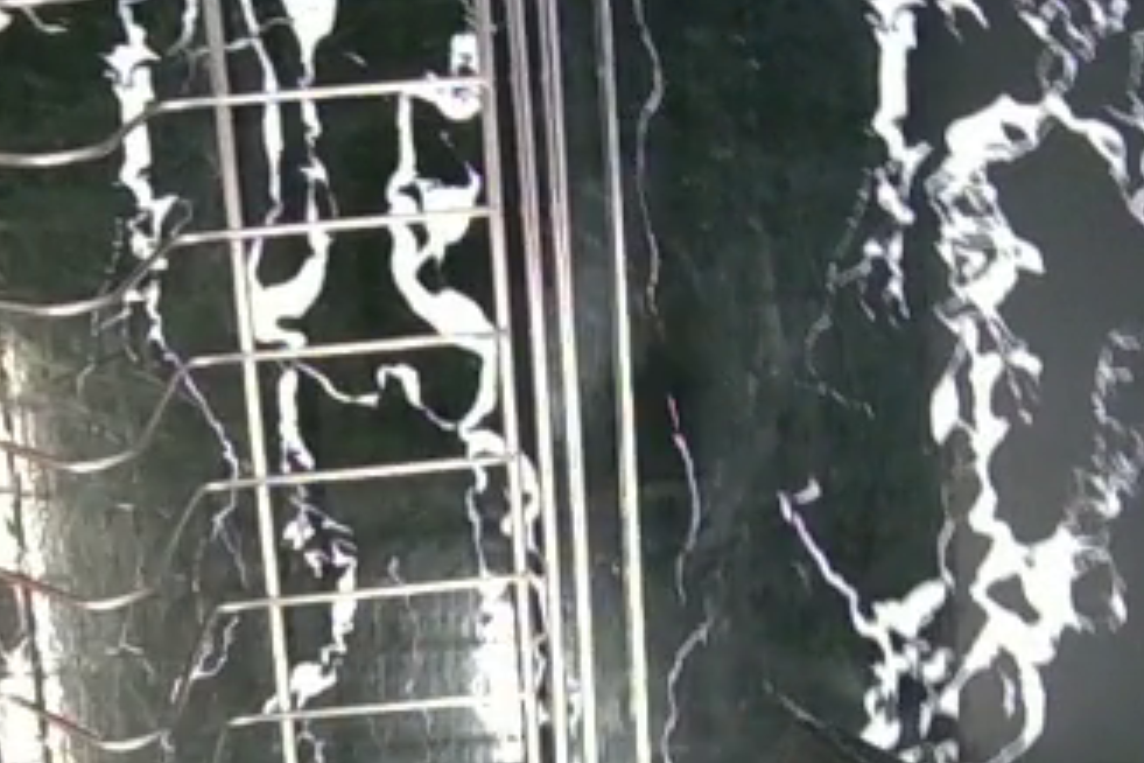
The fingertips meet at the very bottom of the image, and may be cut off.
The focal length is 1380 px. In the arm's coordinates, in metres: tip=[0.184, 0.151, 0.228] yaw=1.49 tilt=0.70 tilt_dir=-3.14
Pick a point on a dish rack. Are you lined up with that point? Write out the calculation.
Dish rack: at (124, 337)
Where the gripper would land if it went straight down: (456, 513)
Offset right in the image: about -0.086 m
Offset up in the image: about 0.047 m
Image right, in the arm's axes = (cos(yaw), sin(yaw)) = (cos(1.49), sin(1.49)) = (0.081, 0.997)
Image up, in the arm's axes = (-sin(yaw), cos(yaw)) = (-0.997, 0.081)
Move = offset right * image right + offset up * image up = -0.086 * (0.081, 0.997) + 0.047 * (-0.997, 0.081) = (-0.054, -0.082) m
Target = tip + move = (0.184, 0.151) + (-0.054, -0.082) = (0.130, 0.069) m
Distance to move = sqrt((-0.054)^2 + (-0.082)^2) = 0.098 m
Lined up (within 0.02 m)? 0.098 >= 0.02, so no
